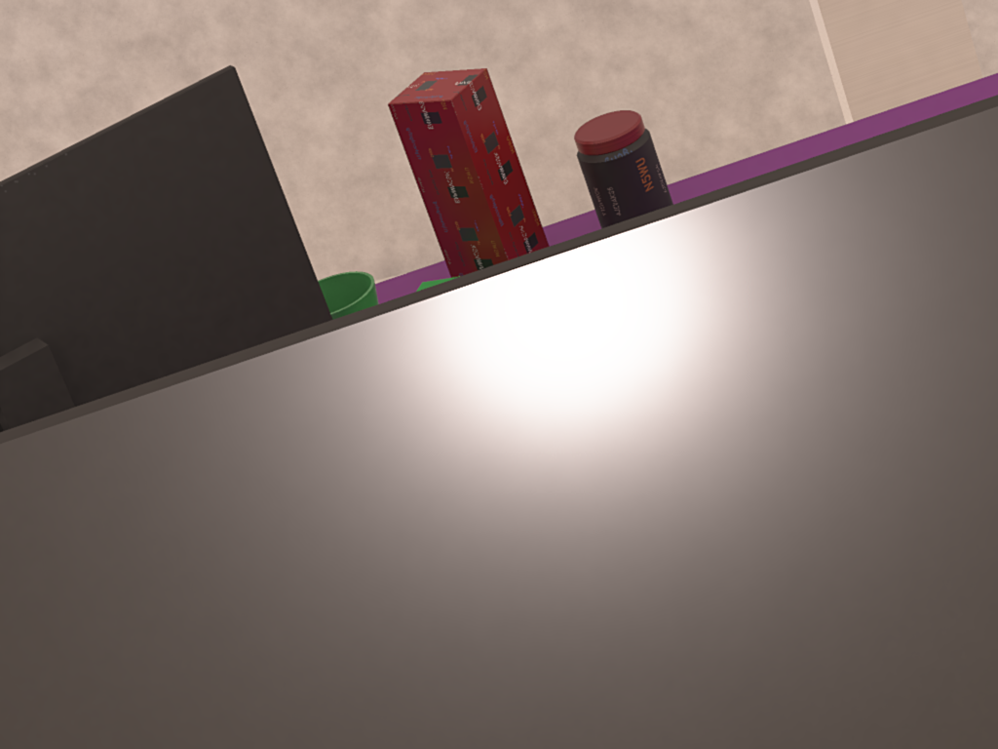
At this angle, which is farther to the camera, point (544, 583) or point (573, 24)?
point (573, 24)

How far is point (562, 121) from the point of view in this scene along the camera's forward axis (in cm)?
525.5

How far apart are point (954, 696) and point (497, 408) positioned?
0.44 meters

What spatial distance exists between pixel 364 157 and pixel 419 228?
159 millimetres

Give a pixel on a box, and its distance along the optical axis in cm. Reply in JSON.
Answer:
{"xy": [467, 170], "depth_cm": 291.8}

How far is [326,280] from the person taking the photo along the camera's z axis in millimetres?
2949

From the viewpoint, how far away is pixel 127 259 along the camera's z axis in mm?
2514

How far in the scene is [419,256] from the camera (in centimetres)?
541.0

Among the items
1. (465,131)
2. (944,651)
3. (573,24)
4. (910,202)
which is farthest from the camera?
(573,24)

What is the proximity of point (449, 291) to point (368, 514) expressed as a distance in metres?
0.18

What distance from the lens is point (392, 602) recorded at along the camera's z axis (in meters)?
2.32

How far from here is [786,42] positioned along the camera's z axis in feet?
16.86

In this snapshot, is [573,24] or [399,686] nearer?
[399,686]

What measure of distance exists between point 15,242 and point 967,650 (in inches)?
31.65

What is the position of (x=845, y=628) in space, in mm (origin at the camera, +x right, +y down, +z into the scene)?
(262, 192, 2367)

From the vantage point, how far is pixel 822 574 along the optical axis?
92.37 inches

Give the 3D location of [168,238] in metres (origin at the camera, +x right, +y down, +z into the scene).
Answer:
(-0.267, -0.110, 2.527)

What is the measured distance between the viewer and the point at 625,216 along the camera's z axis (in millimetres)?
2959
